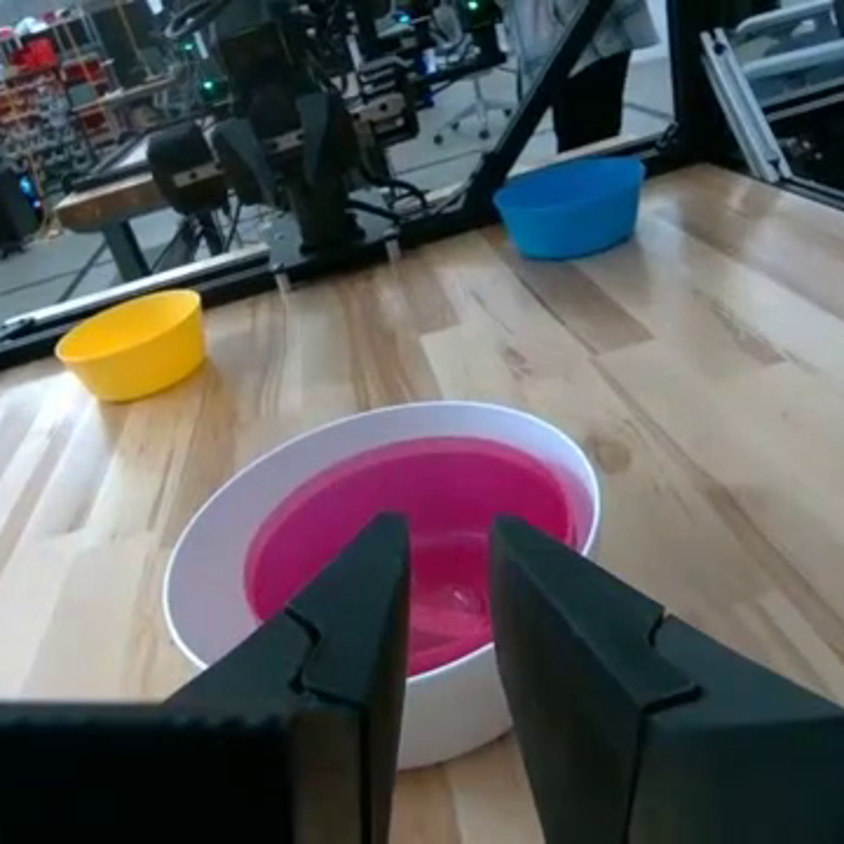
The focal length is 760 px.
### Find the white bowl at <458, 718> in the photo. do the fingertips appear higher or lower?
higher

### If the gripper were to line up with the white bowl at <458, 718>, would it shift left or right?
right

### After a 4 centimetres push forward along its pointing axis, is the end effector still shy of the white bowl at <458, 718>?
yes

